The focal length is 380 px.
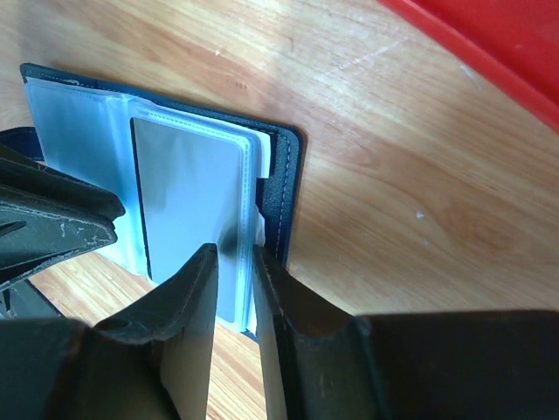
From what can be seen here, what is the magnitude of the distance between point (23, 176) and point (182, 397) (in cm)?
13.2

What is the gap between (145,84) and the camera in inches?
5.88

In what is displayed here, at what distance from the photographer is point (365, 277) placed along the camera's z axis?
0.133 m

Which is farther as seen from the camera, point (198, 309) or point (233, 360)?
point (233, 360)

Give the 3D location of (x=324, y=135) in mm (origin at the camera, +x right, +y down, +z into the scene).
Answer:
(14, -23, 119)

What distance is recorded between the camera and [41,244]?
147 millimetres

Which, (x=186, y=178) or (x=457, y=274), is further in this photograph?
(x=186, y=178)

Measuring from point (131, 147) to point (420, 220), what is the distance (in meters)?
0.120

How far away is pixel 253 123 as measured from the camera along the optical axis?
5.06 inches

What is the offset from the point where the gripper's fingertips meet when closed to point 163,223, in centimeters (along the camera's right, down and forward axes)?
(-3.2, -1.1, 2.2)

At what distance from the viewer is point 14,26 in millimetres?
181

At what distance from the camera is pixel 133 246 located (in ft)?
0.625

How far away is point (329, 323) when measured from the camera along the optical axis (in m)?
0.074

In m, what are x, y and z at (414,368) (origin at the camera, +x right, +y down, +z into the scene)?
(0.011, 0.013, 0.032)

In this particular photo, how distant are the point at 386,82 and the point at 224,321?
0.124m

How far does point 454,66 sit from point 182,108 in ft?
0.306

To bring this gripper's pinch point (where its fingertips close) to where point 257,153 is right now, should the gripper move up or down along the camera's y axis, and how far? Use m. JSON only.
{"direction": "up", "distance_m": 0.037}

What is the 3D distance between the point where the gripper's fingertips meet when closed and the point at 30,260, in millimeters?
86

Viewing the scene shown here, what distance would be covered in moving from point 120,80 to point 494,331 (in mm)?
164

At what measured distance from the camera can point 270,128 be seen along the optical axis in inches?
4.95

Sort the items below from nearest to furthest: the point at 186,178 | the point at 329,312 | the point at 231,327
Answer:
1. the point at 329,312
2. the point at 186,178
3. the point at 231,327

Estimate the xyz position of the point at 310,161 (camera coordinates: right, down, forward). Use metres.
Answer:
(0.010, -0.016, 0.125)

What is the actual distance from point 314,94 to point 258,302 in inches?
2.89

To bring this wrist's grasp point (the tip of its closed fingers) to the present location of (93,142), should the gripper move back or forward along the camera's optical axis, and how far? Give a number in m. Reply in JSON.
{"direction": "forward", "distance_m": 0.024}

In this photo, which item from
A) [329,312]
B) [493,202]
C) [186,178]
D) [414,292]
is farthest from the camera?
[186,178]

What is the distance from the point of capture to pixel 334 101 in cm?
11.3
